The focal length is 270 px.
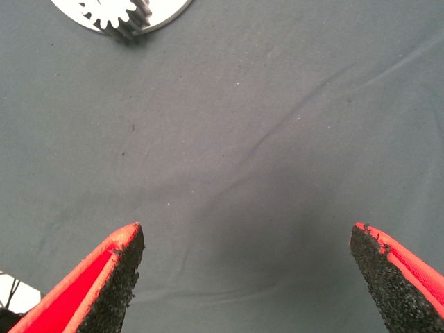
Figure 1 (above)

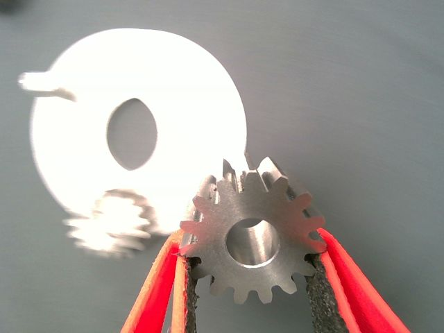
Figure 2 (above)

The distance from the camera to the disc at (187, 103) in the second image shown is 172 mm.
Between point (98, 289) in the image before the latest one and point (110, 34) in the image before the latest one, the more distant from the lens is point (110, 34) in the image before the latest one.
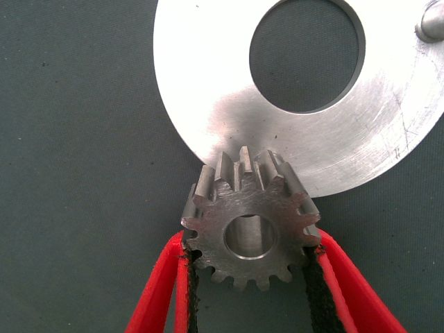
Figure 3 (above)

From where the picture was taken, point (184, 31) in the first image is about 201 mm away.
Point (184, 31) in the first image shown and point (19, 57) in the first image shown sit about 134 mm from each other.
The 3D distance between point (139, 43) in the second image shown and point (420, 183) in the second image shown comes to 200 mm.
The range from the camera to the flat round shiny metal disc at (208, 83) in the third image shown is 123 mm.
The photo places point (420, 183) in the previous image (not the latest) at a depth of 165 mm.
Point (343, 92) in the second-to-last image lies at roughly 167 mm from the camera.
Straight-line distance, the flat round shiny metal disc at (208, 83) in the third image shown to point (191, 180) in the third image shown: 51 mm.
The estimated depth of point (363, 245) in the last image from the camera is 152 mm.
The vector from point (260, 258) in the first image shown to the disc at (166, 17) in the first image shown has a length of 201 mm.
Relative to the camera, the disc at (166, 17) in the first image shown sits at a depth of 195 mm.
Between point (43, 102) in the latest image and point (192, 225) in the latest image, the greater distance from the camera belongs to point (43, 102) in the latest image.
